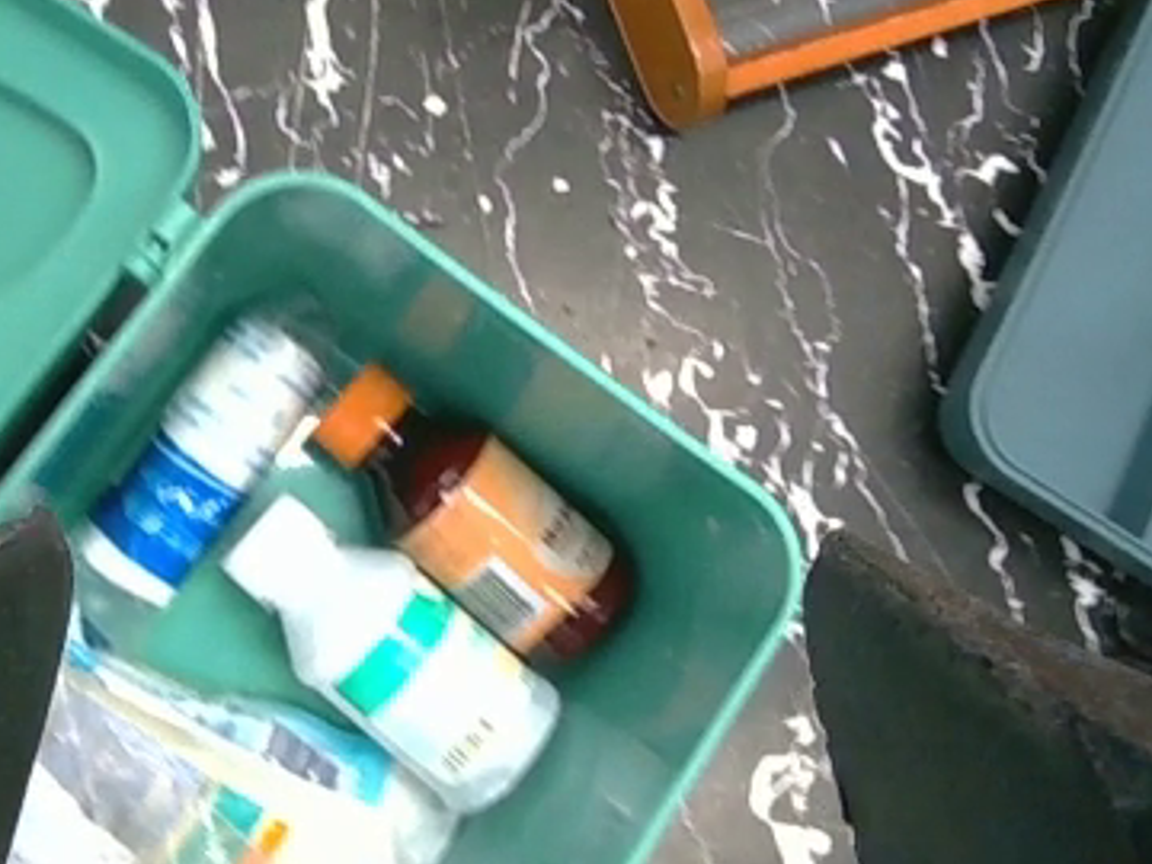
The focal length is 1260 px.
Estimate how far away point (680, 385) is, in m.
0.41
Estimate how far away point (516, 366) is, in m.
0.30
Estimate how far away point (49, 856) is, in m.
0.29
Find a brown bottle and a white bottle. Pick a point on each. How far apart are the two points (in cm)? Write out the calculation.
Brown bottle: at (472, 513), depth: about 34.9 cm
White bottle: at (379, 638), depth: about 33.8 cm
Offset in the image plane: about 4.1 cm
Depth offset = 34.9 - 33.8 = 1.1 cm
Straight-line distance = sqrt(offset in the image plane^2 + depth offset^2) = sqrt(4.1^2 + 1.1^2) = 4.2 cm
